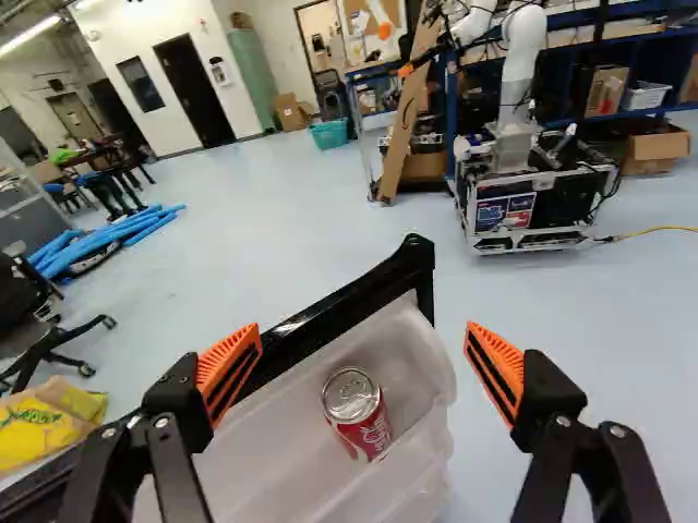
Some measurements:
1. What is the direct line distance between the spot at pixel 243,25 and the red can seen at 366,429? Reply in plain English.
The red can seen at 366,429 lies at a distance from the spot at pixel 243,25 of about 6.86 metres.
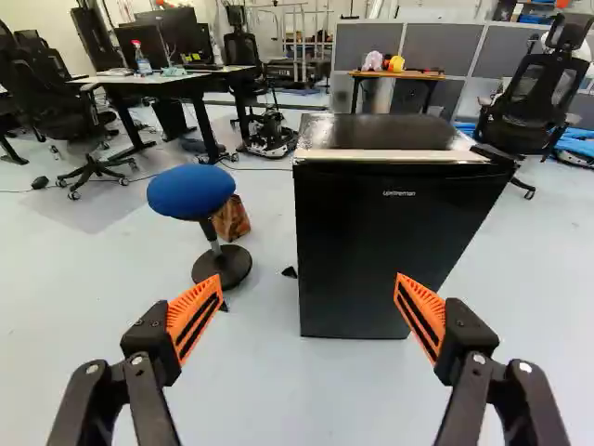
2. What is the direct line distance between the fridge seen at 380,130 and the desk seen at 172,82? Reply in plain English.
The desk seen at 172,82 lies at a distance from the fridge seen at 380,130 of about 1.45 metres.
